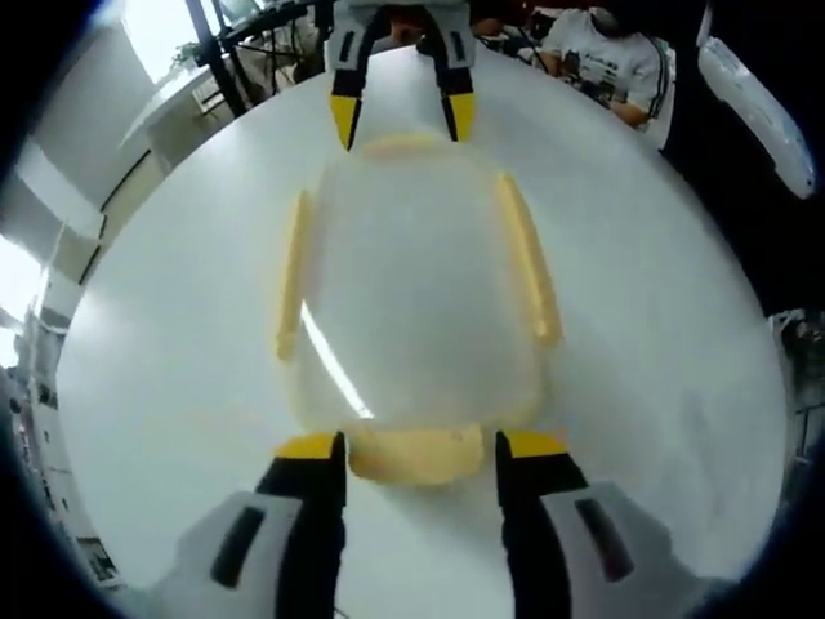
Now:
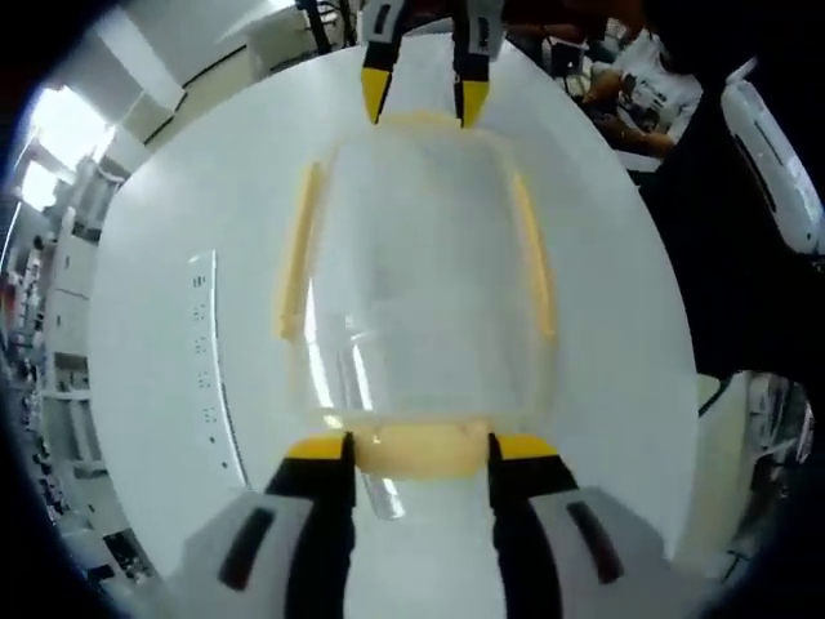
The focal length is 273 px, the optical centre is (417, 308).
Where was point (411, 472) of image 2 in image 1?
moved
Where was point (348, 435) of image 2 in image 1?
on the gripper
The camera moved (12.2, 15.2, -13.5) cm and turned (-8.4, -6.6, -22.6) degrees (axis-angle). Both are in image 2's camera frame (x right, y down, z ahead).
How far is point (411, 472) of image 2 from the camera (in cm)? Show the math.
Same point in image 1: it moved, so can't triangulate
Estimated depth ≈ 9.9 cm
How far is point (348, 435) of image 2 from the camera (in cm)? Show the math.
Same point in image 1: it moves with the camera, so can't triangulate
Estimated depth ≈ 10.6 cm
